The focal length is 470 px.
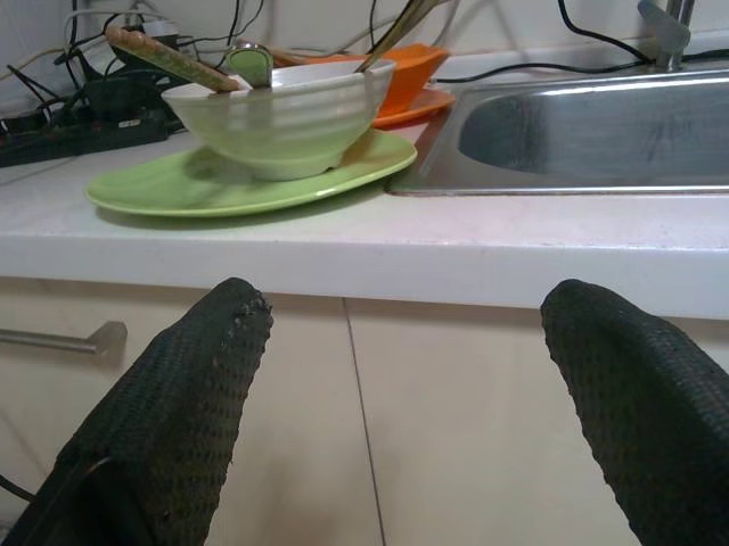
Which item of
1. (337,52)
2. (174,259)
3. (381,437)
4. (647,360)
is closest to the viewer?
(647,360)

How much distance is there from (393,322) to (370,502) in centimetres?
20.4

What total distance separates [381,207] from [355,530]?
0.31 meters

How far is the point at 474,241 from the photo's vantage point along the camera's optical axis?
22.4 cm

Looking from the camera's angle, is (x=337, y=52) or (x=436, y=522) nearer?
(x=436, y=522)

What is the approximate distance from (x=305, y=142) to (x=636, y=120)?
481 mm

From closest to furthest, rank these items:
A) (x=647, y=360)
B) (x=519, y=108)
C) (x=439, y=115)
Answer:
1. (x=647, y=360)
2. (x=439, y=115)
3. (x=519, y=108)

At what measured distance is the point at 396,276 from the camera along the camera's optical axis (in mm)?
240

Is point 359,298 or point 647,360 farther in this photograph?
point 359,298

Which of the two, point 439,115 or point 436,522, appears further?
point 439,115

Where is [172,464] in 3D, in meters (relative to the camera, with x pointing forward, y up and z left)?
(0.062, -0.026, 0.026)

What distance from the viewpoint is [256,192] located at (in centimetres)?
31.6

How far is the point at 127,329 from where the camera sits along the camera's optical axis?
0.34 m

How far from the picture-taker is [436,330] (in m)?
0.26

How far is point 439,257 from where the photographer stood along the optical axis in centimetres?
22.8

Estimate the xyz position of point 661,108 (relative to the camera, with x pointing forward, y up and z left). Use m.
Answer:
(0.559, 0.203, -0.363)

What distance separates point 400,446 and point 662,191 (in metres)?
0.23

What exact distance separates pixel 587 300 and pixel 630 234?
0.487 ft

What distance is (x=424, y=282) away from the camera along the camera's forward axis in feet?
0.78

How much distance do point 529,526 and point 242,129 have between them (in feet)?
1.14

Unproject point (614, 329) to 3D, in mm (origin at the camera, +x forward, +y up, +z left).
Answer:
(76, -9, -41)

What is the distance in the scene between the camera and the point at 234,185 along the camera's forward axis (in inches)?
13.10

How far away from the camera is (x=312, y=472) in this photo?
38.1 cm
